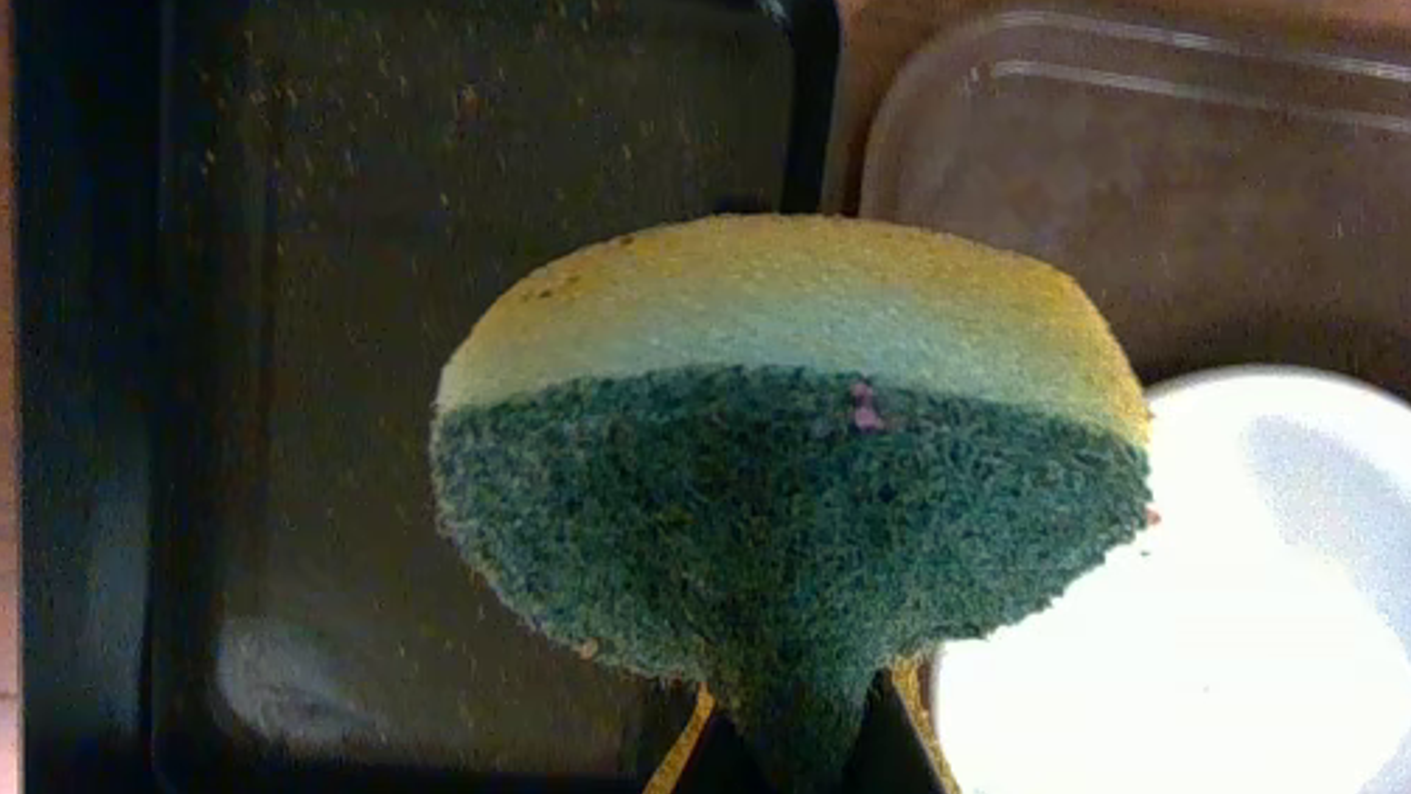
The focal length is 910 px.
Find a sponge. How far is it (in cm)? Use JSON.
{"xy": [789, 436], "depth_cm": 6.9}
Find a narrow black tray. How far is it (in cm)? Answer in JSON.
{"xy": [377, 88], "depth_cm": 25.0}
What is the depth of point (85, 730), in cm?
24.5
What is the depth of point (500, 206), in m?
0.258
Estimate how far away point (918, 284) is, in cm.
7.7
